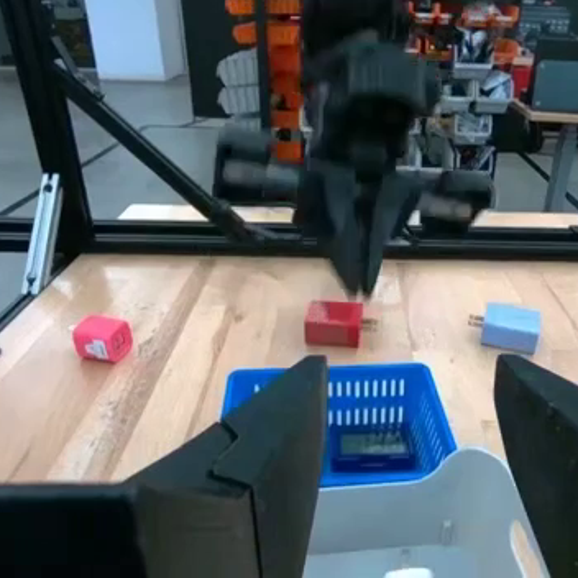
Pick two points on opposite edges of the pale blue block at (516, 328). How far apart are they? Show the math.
Actual size ≈ 5.2 cm
Edges: (484, 322), (539, 333)
Size in pixels = sqrt((539 - 484)^2 + (333 - 322)^2) = 56 px
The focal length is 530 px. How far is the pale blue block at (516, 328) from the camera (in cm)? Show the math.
Depth = focal length * actual size / size in pixels = 530 * 5.2 / 56 = 49.2 cm
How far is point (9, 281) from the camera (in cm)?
227.1
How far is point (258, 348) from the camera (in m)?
0.510
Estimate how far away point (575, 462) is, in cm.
7.3
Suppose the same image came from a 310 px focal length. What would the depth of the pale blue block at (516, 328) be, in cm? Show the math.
Depth = focal length * actual size / size in pixels = 310 * 5.2 / 56 = 28.8 cm
